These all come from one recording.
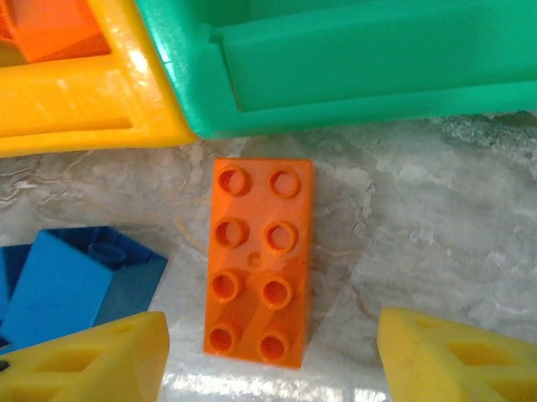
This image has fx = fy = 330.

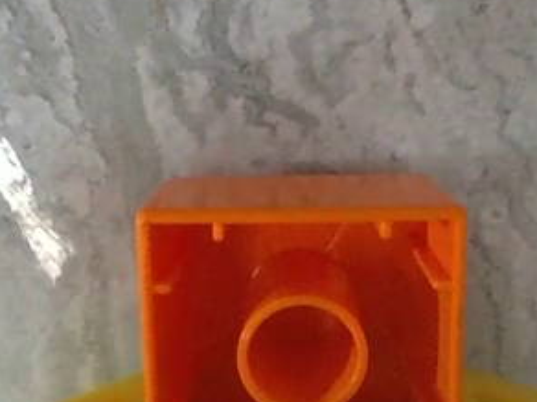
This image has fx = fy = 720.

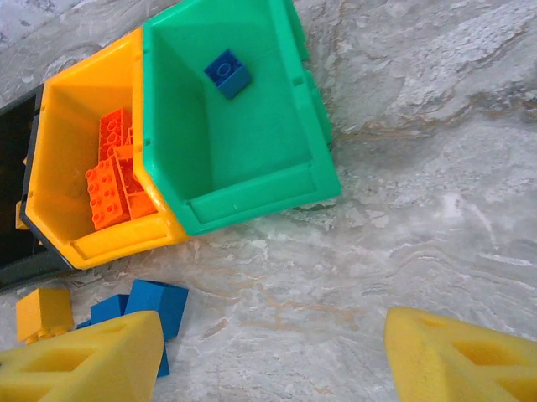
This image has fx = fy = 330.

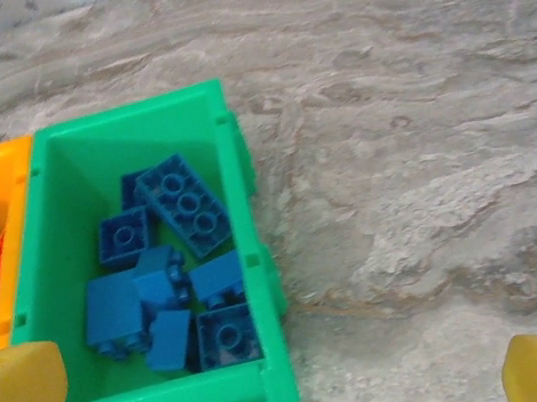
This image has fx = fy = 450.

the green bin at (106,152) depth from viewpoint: 290 mm.
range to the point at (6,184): 294 mm.
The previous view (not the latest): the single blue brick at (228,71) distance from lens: 305 mm.
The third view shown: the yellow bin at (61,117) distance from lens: 308 mm.
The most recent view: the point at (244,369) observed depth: 214 mm.
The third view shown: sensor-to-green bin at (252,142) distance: 288 mm.
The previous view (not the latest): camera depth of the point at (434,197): 218 mm.
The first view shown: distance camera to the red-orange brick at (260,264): 99 mm.
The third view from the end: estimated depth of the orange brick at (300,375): 77 mm.
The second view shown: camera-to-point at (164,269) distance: 75 mm.
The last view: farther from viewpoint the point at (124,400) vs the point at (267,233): The point at (267,233).
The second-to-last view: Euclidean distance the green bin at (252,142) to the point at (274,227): 80 mm.
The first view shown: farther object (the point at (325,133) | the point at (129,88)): The point at (325,133).
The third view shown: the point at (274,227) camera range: 259 mm.
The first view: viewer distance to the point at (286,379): 116 mm.
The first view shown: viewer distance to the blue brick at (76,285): 101 mm.
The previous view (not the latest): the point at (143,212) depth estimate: 259 mm.
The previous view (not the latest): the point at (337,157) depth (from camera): 255 mm.
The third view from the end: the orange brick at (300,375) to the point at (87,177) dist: 37 mm.
